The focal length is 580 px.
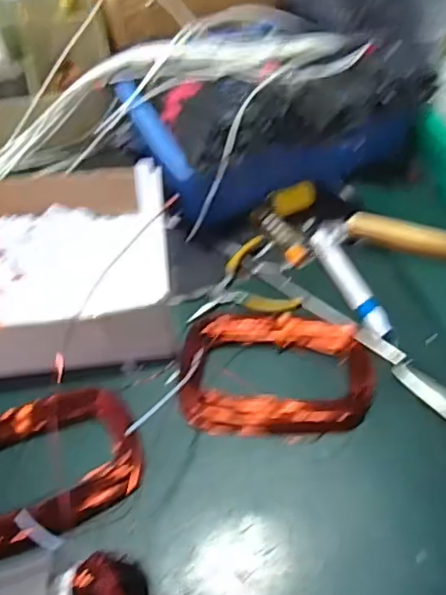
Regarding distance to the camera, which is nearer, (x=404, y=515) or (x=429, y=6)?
(x=404, y=515)

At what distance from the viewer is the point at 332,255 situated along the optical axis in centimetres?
61.0

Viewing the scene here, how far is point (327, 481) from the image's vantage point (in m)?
0.464

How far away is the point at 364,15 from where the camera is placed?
64.5 cm

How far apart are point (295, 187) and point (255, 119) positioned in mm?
97

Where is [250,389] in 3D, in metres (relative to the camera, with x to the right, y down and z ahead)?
(0.027, 0.090, 0.536)

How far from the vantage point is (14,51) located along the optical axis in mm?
723

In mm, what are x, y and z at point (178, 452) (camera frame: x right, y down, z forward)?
(-37, 136, 486)

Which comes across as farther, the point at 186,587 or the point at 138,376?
the point at 138,376

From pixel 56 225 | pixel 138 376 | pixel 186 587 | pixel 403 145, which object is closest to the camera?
pixel 186 587

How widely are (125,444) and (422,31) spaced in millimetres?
534

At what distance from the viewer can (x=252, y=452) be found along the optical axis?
0.487 m

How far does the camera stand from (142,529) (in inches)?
17.25

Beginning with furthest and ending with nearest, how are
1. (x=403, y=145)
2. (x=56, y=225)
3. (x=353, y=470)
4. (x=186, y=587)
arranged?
(x=403, y=145) > (x=56, y=225) > (x=353, y=470) > (x=186, y=587)

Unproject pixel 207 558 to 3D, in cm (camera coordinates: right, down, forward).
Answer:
(-1.2, 20.7, 43.3)

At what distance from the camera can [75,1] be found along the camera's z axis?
30.25 inches

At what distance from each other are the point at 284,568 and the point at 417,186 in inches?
18.35

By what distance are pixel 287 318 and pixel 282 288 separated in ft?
0.153

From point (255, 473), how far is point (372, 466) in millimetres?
101

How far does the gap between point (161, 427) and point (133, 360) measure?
81mm

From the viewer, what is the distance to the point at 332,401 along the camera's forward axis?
1.666 ft

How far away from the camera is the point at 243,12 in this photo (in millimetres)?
706
